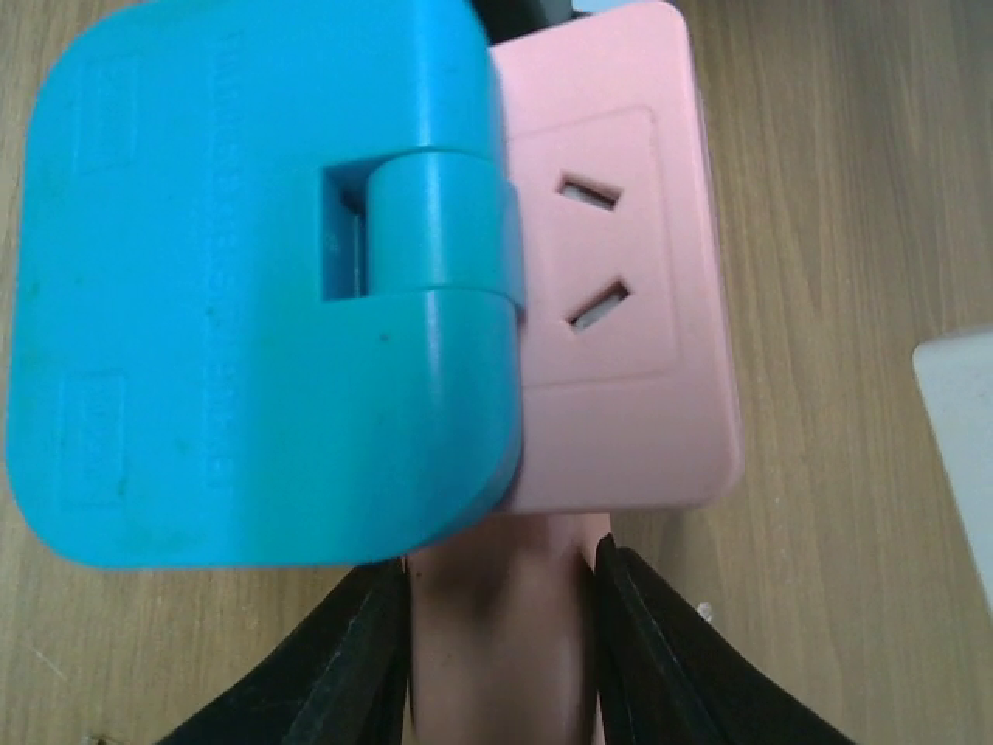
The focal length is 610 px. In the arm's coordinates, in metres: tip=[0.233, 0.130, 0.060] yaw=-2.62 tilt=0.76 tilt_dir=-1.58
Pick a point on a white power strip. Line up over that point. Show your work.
White power strip: pixel (953, 365)
Where the gripper would land: (502, 583)
Gap right in the picture ≈ 0.199 m
Gap up in the picture ≈ 0.055 m
Picture right, in the arm's axes = (cos(yaw), sin(yaw)) = (cos(-2.62), sin(-2.62)) = (-0.867, -0.498)
Picture up, in the arm's axes = (-sin(yaw), cos(yaw)) = (0.498, -0.867)
Move = gap right × picture right + gap up × picture up = 0.199 × (-0.867, -0.498) + 0.055 × (0.498, -0.867) = (-0.145, -0.147) m
New position = tip + move = (0.233, 0.130) + (-0.145, -0.147) = (0.088, -0.017) m
Length of the move = √((-0.145)² + (-0.147)²) = 0.206 m
Lined up to begin with (within 0.02 m)? 0.206 ≥ 0.02, so no
